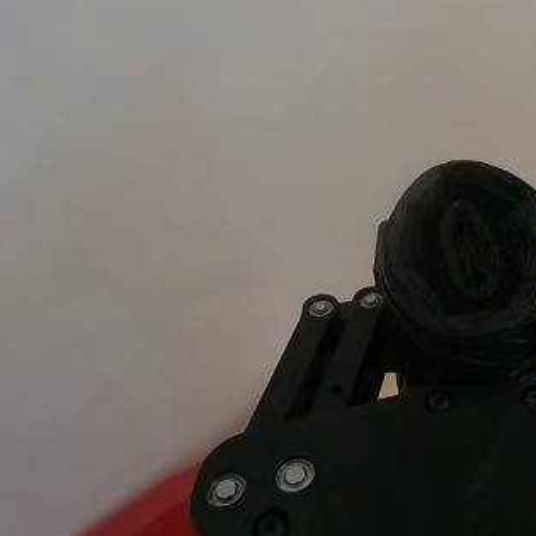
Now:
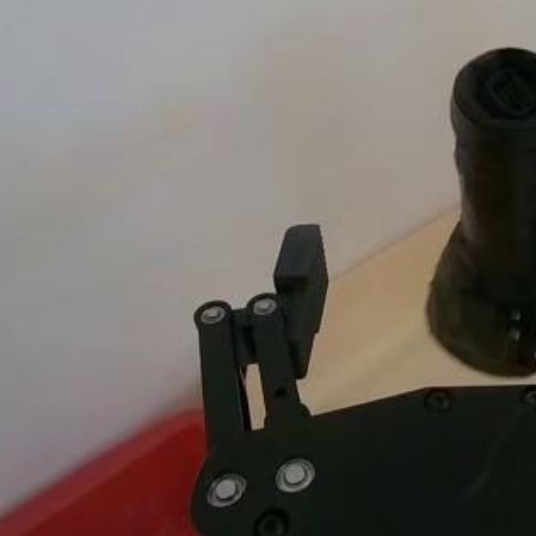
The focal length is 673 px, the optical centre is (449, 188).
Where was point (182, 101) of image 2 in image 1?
[218, 122]
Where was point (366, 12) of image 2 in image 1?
[410, 17]
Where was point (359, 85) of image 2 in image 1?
[405, 95]
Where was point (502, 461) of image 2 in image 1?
on the gripper
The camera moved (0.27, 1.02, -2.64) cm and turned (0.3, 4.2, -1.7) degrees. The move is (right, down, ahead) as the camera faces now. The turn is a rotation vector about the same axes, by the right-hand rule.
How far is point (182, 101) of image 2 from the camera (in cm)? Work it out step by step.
In image 1: (218, 122)
Lens distortion: small
Without the rotation = (218, 122) rotated by (-0.3, -4.2, 1.7) degrees = (164, 116)
Shift in x = 164 - 182 = -18 px
Pixels from centre = 164 - 449 = -285 px
Depth = (focal length * move right - pixels from centre * move ahead) / shift = (673 * 0.27 - (-285) * (-2.64)) / (-18) = (181.71 - 752.4) / (-18) = -570.69 / (-18) = 31.7 cm
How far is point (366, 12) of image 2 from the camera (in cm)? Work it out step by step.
In image 1: (410, 17)
Lens distortion: small
Without the rotation = (410, 17) rotated by (-0.3, -4.2, 1.7) degrees = (365, 18)
Shift in y = 18 - 12 = 6 px, too small to triangulate
Estimated depth ≈ 37.8 cm
